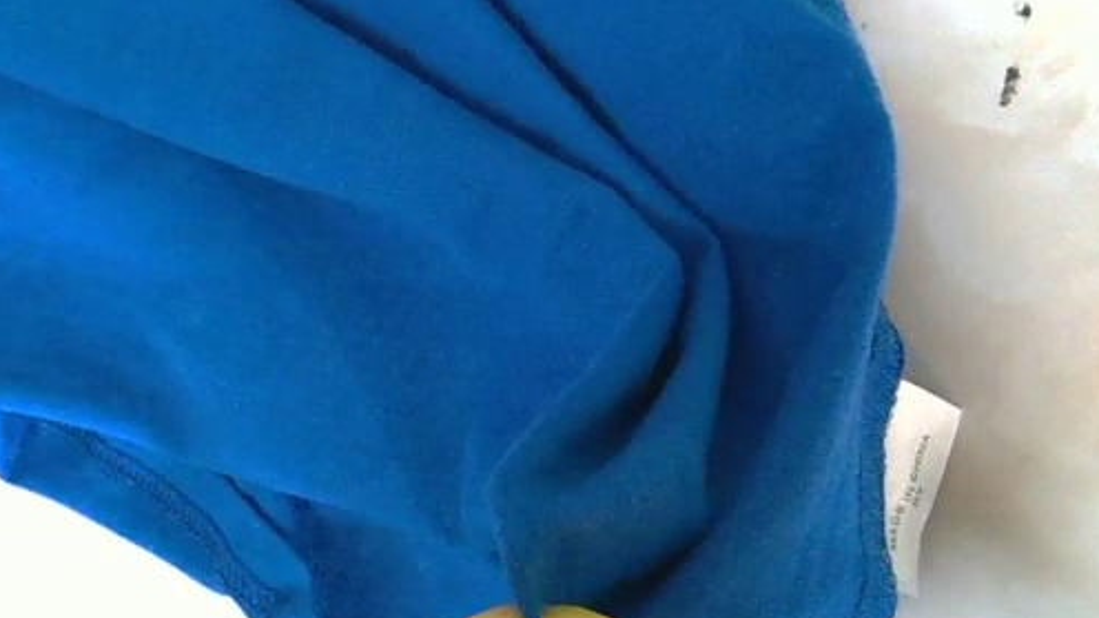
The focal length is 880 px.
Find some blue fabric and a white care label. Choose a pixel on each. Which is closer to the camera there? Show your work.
Blue fabric: at (371, 176), depth ≈ 17.1 cm
White care label: at (920, 430), depth ≈ 14.1 cm
Depths: 14.1 < 17.1
Closer to the camera: white care label
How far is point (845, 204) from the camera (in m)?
0.140
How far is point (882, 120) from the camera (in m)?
0.138
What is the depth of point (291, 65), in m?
0.178
